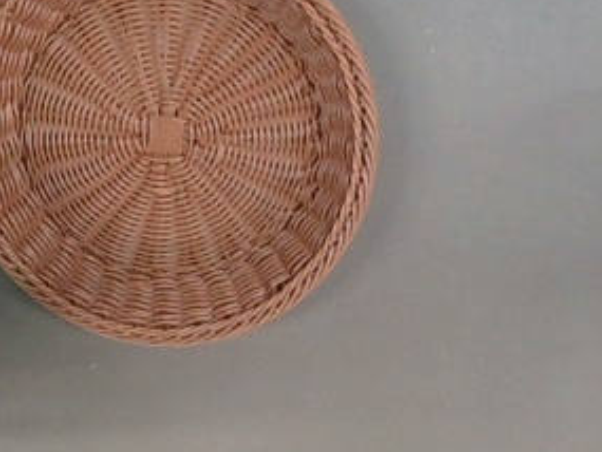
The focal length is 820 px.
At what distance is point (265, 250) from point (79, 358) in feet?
0.591

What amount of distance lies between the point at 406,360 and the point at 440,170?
0.512 feet

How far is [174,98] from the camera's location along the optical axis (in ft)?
1.906

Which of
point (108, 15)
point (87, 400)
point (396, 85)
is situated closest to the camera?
point (108, 15)

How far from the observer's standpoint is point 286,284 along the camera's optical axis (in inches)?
23.18

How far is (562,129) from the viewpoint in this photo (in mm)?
625

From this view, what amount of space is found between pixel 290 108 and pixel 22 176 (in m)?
0.203

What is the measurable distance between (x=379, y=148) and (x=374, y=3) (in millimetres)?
105

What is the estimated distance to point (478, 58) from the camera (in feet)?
1.989

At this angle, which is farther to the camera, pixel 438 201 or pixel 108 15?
pixel 438 201

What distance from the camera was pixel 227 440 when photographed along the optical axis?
677 mm

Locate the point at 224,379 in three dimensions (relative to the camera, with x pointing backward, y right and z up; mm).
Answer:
(-662, -63, -124)

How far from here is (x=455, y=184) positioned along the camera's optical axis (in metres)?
0.631

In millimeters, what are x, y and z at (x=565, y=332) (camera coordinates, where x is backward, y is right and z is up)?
(-669, 207, -85)

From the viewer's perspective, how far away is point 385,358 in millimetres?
665

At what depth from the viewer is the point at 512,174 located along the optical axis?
63.1 centimetres

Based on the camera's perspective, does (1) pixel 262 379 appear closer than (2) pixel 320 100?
No

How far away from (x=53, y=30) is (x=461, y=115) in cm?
30.1

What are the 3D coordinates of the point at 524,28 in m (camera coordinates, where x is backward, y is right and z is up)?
(-0.603, 0.158, 0.141)

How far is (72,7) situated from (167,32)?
0.068 metres

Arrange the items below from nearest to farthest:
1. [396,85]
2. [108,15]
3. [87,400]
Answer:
1. [108,15]
2. [396,85]
3. [87,400]

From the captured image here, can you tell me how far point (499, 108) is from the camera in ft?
2.026
